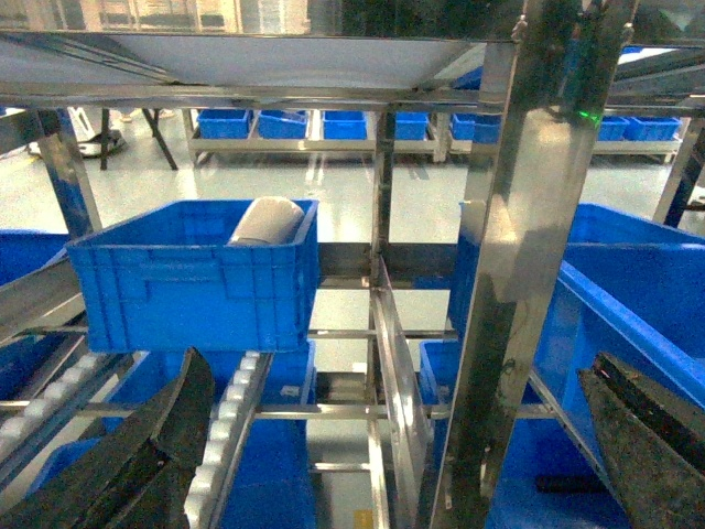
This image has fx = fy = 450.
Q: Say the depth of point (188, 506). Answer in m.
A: 0.404
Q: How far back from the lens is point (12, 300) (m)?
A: 0.802
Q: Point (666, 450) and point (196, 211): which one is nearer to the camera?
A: point (666, 450)
